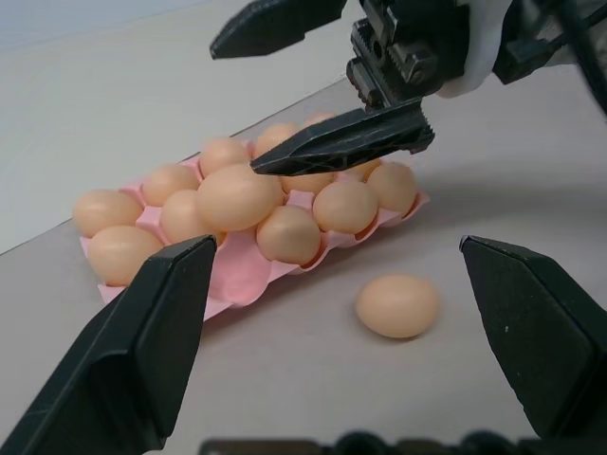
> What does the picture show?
Black robot grippers are near a pink carton of light brown eggs, with one more egg lying on a grey surface.
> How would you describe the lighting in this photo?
The lighting is soft and fairly dim, with only faint shadows.
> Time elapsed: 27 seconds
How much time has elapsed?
27 seconds
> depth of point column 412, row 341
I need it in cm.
22.3 centimeters
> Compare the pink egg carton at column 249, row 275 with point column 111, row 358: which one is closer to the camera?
point column 111, row 358
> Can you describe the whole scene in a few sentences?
A pink carton filled with light brown eggs sits on a plain grey surface, and a single egg lies outside it. Two dark gripper jaws frame the view from the left and right edges. Another black gripper reaches in from the top right, over the carton.
